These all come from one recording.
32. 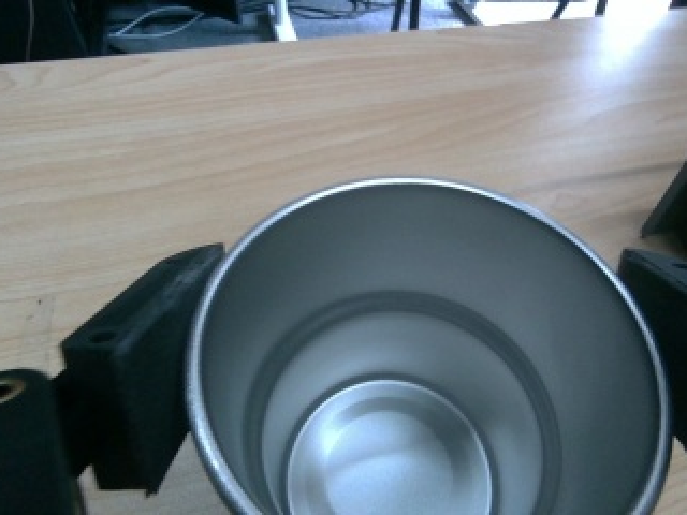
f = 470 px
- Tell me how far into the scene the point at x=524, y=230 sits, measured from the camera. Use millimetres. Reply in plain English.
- Roughly 85 millimetres from the viewpoint.
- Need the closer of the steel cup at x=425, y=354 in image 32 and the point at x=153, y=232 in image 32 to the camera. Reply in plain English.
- Should be the steel cup at x=425, y=354 in image 32.
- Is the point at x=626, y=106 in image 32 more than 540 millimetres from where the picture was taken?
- no
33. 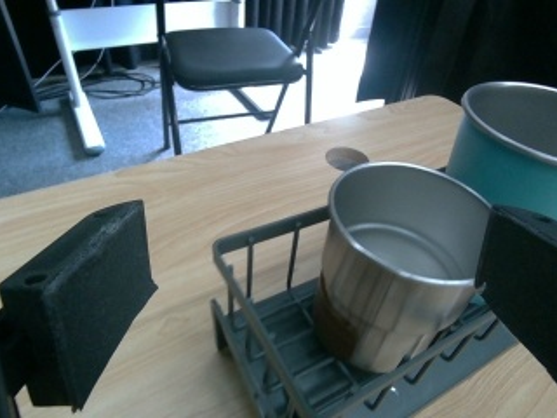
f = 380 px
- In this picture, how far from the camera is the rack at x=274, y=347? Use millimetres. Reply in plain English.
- It's 143 millimetres away.
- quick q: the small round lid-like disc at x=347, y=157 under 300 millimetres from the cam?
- no
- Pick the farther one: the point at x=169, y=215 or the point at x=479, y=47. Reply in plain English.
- The point at x=479, y=47 is more distant.
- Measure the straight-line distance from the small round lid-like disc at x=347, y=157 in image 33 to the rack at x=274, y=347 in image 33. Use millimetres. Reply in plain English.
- The distance is about 319 millimetres.
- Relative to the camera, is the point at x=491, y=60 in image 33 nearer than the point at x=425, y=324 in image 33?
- no
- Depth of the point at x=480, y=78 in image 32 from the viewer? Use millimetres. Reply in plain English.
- The camera is 296 millimetres from the point at x=480, y=78 in image 32.
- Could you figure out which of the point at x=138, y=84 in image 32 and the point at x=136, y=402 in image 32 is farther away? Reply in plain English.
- The point at x=138, y=84 in image 32, I'd say.
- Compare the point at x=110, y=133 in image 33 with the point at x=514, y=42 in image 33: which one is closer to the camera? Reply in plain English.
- It looks like the point at x=514, y=42 in image 33 is nearer.
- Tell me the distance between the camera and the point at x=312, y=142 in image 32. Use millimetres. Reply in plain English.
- 249 millimetres, roughly.
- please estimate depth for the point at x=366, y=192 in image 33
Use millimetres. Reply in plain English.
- About 198 millimetres.
